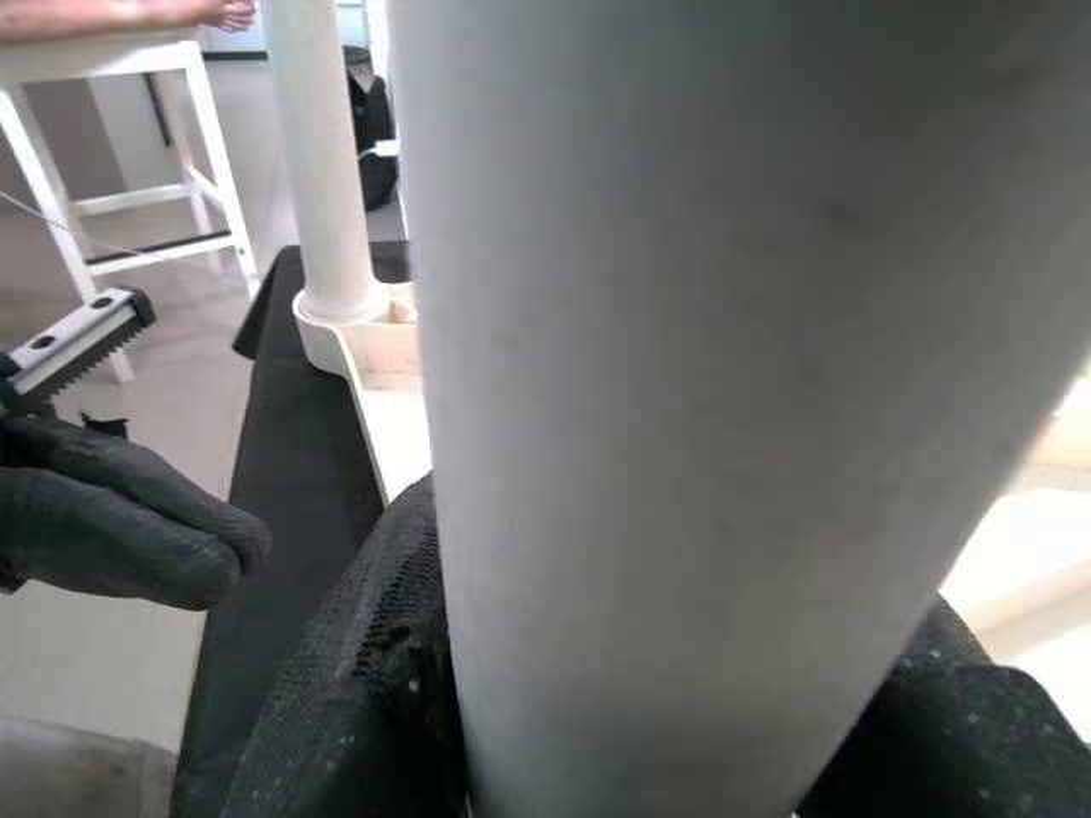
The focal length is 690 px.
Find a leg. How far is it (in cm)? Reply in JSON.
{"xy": [733, 343], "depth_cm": 4.5}
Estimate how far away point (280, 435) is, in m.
0.362
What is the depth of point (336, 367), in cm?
40.2
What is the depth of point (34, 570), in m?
0.185
